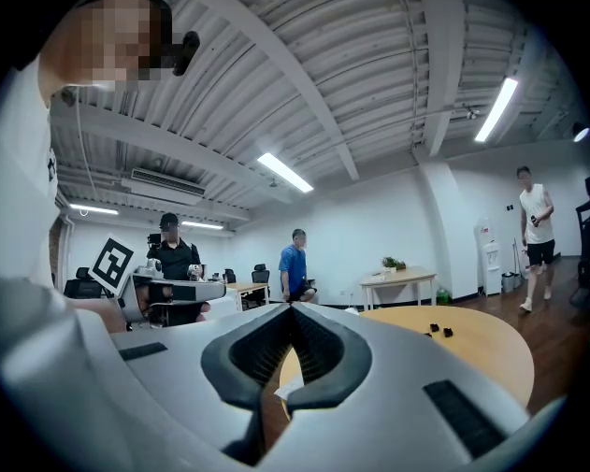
From the camera, the spot at pixel (210, 186) is more distant than the spot at pixel (402, 133) by 104 cm.
The spot at pixel (420, 237) and the spot at pixel (295, 110) are 288 cm apart.
In terms of distance to the camera, between the spot at pixel (252, 209) and the spot at pixel (295, 110) the larger belongs to the spot at pixel (252, 209).
Between the spot at pixel (402, 133) and the spot at pixel (320, 160), the distance is 160 cm.
